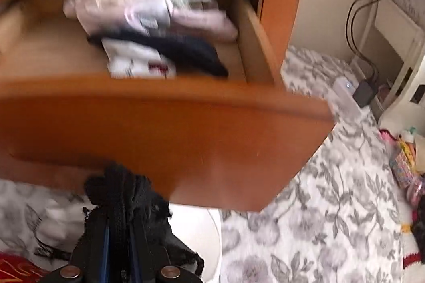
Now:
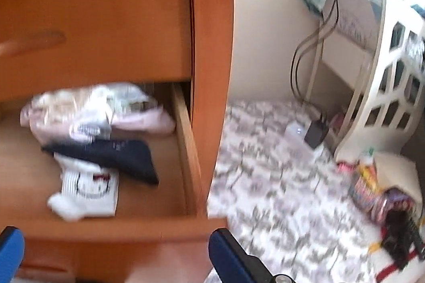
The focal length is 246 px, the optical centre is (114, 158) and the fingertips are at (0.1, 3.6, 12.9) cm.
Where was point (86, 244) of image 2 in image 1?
[152, 102]
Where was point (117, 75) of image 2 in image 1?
out of view
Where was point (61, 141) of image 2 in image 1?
[112, 29]
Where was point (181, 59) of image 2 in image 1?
out of view
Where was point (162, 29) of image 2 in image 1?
out of view
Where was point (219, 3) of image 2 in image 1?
out of view
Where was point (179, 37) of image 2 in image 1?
out of view
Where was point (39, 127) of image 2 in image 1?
[90, 10]
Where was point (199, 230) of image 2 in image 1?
[299, 103]
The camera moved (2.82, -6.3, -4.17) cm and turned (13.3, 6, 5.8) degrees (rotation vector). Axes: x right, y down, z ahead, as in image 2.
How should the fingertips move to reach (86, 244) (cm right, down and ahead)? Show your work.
Same point in image 1: (152, 102)
Lens distortion: small
Corrected for the turn = (152, 102) rotated by (-13.3, -6, -5.8) degrees = (122, 158)
Parallax in y = 158 − 244 = -86 px
Pixels from centre = 158 − 158 = 0 px
Depth = (focal length × move down − pixels from centre × move ahead) ÷ parallax = (246 × (-6.3) − 0 × (-4.17)) ÷ (-86) = (-1549.8 − 0) ÷ (-86) = -1549.8 ÷ (-86) = 18.0 cm
Right of the camera ≈ -2.1 cm
Down from the camera ≈ 6.6 cm
Offset = (right, down, depth) − fingertips = (-2.1, 6.6, 18.0) − (0.1, 3.6, 12.9) = (-2.2, 3.0, 5.1) cm
If I closed now, would that point be between the fingertips? no
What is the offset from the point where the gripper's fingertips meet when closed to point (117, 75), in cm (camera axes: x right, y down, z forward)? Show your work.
Same point in image 1: out of view, so can't triangulate
Depth by eye ≈ 28.8 cm
Right of the camera ≈ 0.4 cm
Down from the camera ≈ -10.2 cm
Offset = (right, down, depth) − fingertips = (0.4, -10.2, 28.8) − (0.1, 3.6, 12.9) = (0.3, -13.8, 15.9) cm
If I closed now, would that point be between the fingertips? no
